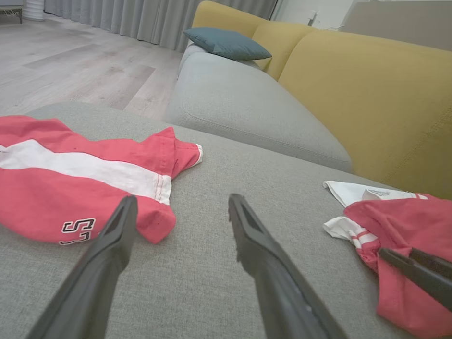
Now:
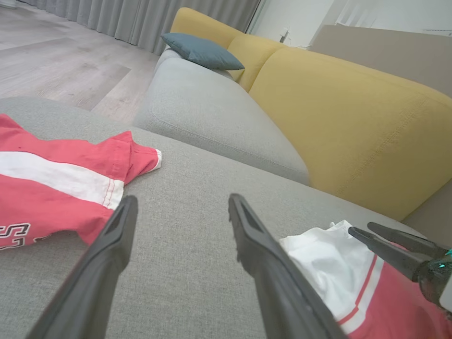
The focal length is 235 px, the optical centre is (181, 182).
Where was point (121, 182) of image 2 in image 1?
[168, 177]
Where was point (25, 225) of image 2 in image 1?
[90, 220]
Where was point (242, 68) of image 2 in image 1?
[269, 57]
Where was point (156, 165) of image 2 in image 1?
[199, 160]
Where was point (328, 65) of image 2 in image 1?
[366, 45]
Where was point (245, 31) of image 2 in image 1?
[269, 18]
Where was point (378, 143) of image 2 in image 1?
[429, 125]
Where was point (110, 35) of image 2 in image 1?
[133, 37]
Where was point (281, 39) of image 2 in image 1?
[309, 22]
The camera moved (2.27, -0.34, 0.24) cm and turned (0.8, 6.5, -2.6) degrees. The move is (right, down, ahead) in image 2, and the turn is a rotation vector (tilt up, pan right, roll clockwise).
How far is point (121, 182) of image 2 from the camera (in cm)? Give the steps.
Same point in image 1: (168, 177)
Lens distortion: small
Corrected for the turn = (168, 177) rotated by (-0.8, -6.5, 2.6) degrees = (141, 179)
Parallax in x = 141 - 121 = 20 px
Pixels from centre = 141 - 181 = -40 px
Depth = (focal length × move right - pixels from centre × move ahead) / parallax = (235 × 2.27 - (-40) × 0.24) / 20 = (533.45 - (-9.6)) / 20 = 543.05 / 20 = 27.2 cm
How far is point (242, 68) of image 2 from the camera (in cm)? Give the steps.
Same point in image 1: (269, 57)
Lens distortion: small
Corrected for the turn = (269, 57) rotated by (-0.8, -6.5, 2.6) degrees = (244, 69)
Parallax in x = 244 - 242 = 2 px, too small to triangulate
Depth by eye ≈ 172.6 cm
